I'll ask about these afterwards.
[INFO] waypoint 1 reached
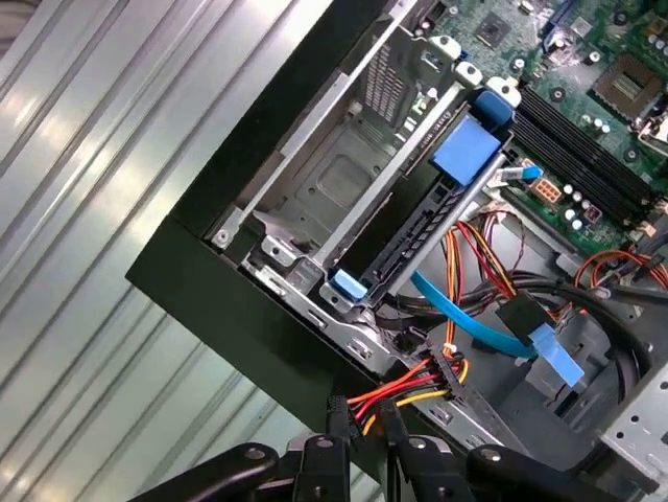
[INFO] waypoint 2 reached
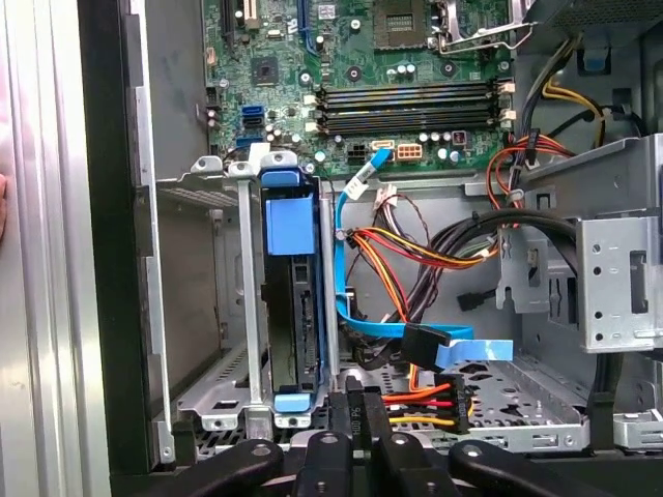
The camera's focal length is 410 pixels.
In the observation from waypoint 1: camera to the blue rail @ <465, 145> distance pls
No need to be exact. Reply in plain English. The camera is 19 cm from the blue rail @ <465, 145>.
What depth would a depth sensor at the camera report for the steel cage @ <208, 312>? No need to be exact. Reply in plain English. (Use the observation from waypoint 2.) 31 cm.
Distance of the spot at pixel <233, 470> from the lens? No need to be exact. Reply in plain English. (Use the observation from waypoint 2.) Roughly 9 cm.
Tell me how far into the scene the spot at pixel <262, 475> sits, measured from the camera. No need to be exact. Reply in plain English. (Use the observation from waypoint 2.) 10 cm from the camera.
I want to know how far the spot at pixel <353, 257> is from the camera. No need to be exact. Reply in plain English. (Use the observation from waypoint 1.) 20 cm.
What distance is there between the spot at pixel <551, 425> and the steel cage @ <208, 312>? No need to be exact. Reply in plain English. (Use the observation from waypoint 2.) I get 24 cm.
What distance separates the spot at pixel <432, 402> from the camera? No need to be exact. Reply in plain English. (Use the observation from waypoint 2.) It's about 17 cm away.
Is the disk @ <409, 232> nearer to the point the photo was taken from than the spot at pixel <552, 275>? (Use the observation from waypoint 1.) Yes
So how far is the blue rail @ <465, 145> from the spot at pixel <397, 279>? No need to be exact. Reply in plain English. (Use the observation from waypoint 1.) It comes to 7 cm.
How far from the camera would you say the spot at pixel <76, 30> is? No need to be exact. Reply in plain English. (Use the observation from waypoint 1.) Roughly 35 cm from the viewpoint.
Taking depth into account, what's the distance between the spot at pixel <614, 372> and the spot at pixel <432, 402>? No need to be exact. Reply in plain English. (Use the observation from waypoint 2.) About 10 cm, straight-line.
